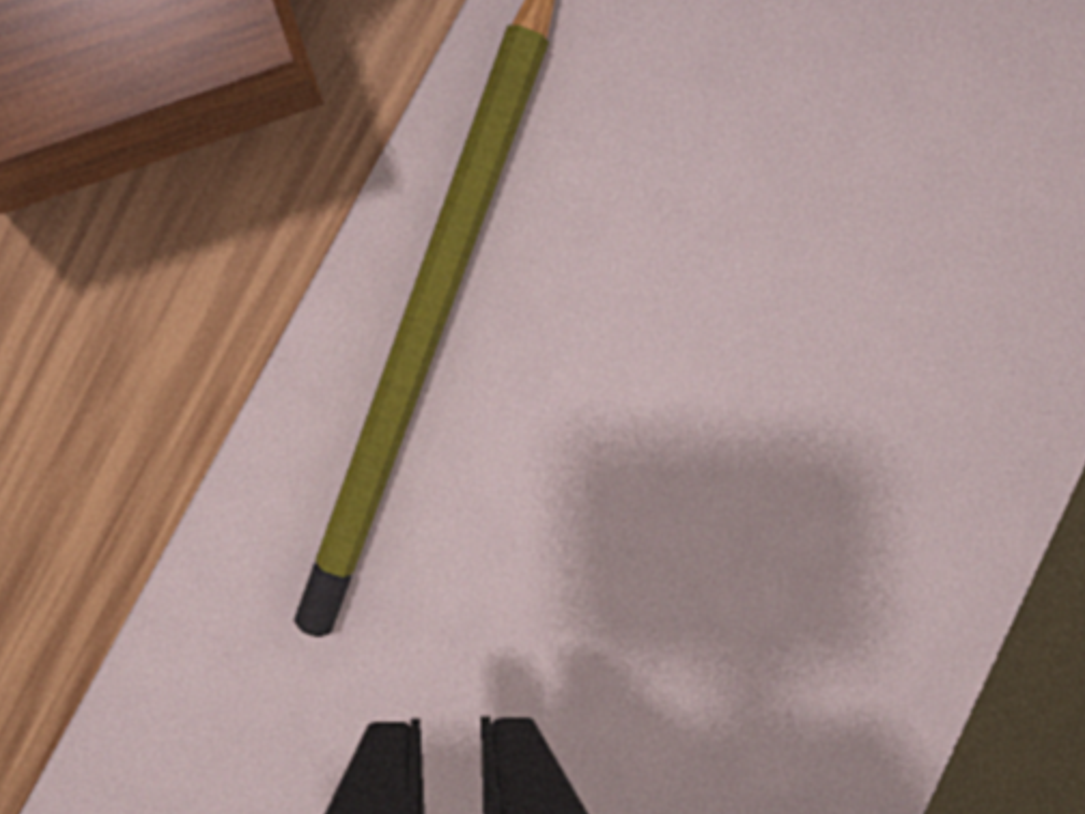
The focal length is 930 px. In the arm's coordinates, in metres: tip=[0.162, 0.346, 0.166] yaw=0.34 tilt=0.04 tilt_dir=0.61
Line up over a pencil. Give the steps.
Pencil: at (431, 298)
Going straight down, the gripper lands at: (431, 564)
Gap right in the picture: about 0.002 m
Gap up in the picture: about 0.057 m
Picture right, in the arm's axes = (cos(yaw), sin(yaw)) = (cos(0.34), sin(0.34)) = (0.943, 0.333)
Picture up, in the arm's axes = (-sin(yaw), cos(yaw)) = (-0.333, 0.943)
Move = gap right * picture right + gap up * picture up = 0.002 * (0.943, 0.333) + 0.057 * (-0.333, 0.943) = (-0.017, 0.054) m
Goal = tip + move = (0.162, 0.346) + (-0.017, 0.054) = (0.145, 0.400) m
Distance to move = sqrt((-0.017)^2 + 0.054^2) = 0.057 m
Lined up before the move (within 0.02 m)? 0.057 >= 0.02, so no
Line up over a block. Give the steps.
Block: at (52, 35)
Going straight down, the gripper lands at: (431, 564)
Gap right in the picture: about -0.051 m
Gap up in the picture: about 0.099 m
Picture right, in the arm's axes = (cos(yaw), sin(yaw)) = (cos(0.34), sin(0.34)) = (0.943, 0.333)
Picture up, in the arm's axes = (-sin(yaw), cos(yaw)) = (-0.333, 0.943)
Move = gap right * picture right + gap up * picture up = -0.051 * (0.943, 0.333) + 0.099 * (-0.333, 0.943) = (-0.081, 0.076) m
Goal = tip + move = (0.162, 0.346) + (-0.081, 0.076) = (0.081, 0.422) m
Distance to move = sqrt((-0.081)^2 + 0.076^2) = 0.111 m
Lined up before the move (within 0.02 m)? 0.111 >= 0.02, so no
